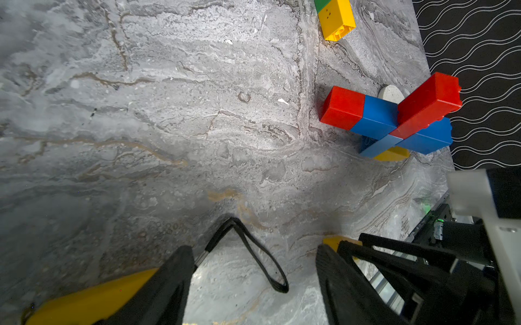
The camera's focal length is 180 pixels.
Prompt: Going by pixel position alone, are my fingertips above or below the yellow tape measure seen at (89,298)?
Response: In the 2D image, the fingertips are above the yellow tape measure seen at (89,298).

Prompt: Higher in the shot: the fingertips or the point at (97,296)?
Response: In the shot, the fingertips appear higher than the point at (97,296).

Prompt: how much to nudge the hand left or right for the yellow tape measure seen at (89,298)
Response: Looks like 0.085 metres to the left.

